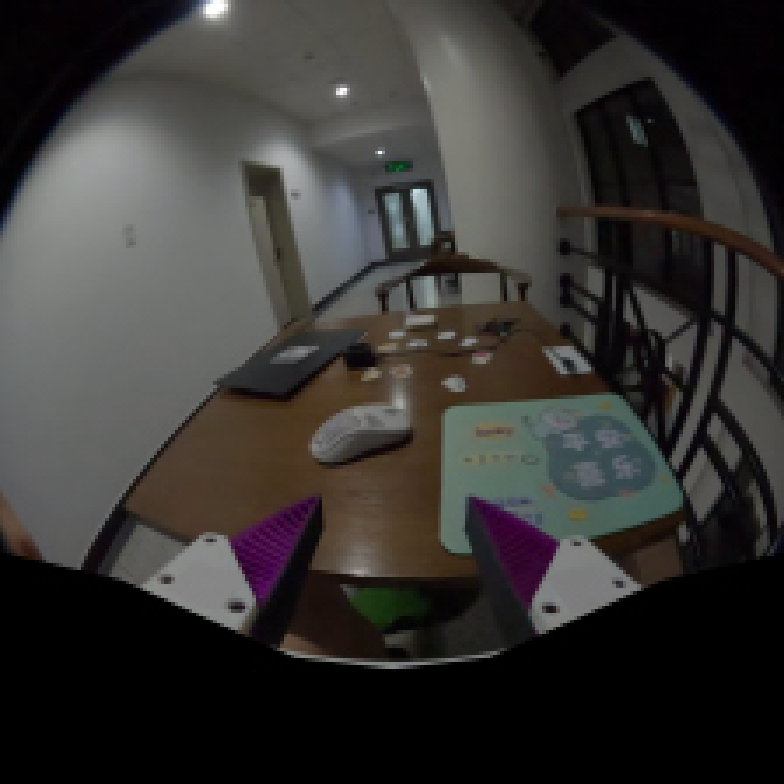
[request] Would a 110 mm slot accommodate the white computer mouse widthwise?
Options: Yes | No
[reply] Yes
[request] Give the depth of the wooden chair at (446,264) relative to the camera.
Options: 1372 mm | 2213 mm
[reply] 1372 mm
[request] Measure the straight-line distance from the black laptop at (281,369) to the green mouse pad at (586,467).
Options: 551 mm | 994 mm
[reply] 551 mm
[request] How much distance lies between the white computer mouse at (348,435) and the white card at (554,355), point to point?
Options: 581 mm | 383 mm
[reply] 383 mm
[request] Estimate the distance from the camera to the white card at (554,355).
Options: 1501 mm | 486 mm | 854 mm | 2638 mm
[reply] 486 mm
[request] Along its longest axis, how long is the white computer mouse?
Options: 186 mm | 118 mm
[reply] 118 mm
